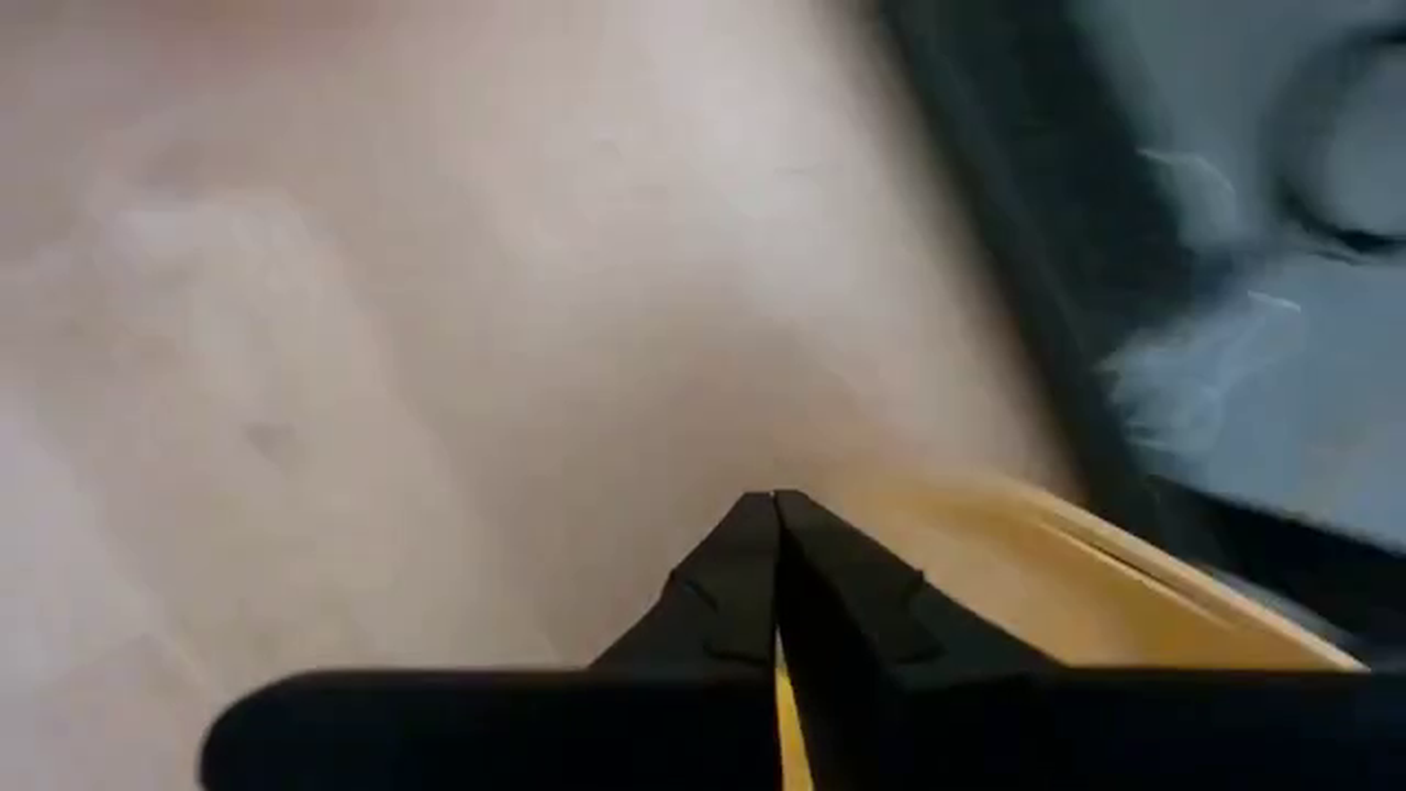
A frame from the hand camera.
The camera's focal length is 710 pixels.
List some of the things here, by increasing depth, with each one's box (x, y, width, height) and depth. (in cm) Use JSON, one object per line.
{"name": "black tray", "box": [883, 0, 523, 653], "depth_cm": 18.1}
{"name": "black ring", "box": [1265, 24, 141, 231], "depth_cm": 18.4}

